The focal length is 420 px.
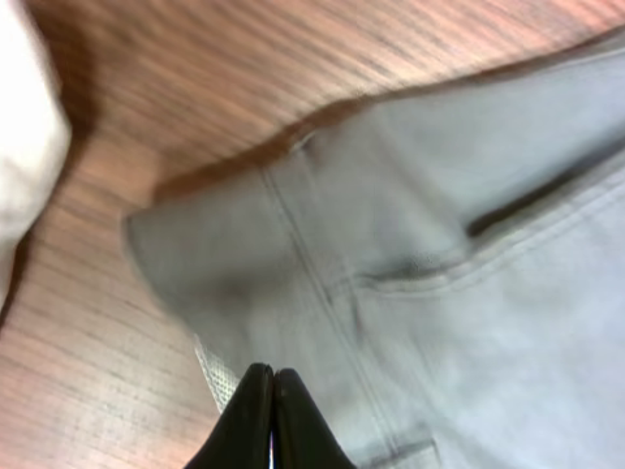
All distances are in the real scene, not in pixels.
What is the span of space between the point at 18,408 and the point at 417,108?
0.168m

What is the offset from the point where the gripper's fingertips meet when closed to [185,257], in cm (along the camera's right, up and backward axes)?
(-3.2, 2.7, -4.0)

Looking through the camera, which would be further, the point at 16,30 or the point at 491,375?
the point at 491,375

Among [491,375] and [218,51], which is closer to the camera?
[218,51]

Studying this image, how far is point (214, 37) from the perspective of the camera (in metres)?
0.122

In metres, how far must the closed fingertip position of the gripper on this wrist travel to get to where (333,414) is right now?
0.068

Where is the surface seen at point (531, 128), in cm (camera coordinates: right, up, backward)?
(6.9, 3.4, -14.0)

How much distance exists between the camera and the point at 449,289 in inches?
5.83

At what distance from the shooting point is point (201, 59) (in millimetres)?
123

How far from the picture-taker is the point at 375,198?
13.8 cm

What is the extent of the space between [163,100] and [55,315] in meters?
0.080

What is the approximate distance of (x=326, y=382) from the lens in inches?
5.91

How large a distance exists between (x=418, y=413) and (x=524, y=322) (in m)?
0.049

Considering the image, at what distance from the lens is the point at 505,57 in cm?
13.4

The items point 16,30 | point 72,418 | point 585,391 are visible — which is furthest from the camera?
point 585,391

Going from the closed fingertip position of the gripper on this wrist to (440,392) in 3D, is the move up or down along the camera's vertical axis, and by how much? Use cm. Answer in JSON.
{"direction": "down", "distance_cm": 2.3}

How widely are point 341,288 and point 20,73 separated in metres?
0.116

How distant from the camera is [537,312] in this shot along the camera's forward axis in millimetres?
154

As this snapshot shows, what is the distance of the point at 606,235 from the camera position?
0.151 m

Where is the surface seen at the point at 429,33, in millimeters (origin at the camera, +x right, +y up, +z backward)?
(35, 60, -130)

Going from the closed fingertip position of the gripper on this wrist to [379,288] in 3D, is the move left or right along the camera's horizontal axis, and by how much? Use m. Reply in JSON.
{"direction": "right", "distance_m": 0.032}

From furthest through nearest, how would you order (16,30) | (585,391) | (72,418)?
(585,391) → (72,418) → (16,30)

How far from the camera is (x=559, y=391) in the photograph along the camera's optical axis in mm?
162

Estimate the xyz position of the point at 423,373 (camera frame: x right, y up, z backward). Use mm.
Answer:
(39, -49, -154)

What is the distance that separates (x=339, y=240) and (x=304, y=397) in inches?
2.76

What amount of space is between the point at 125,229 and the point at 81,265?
0.063 feet

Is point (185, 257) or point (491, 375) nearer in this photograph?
point (185, 257)
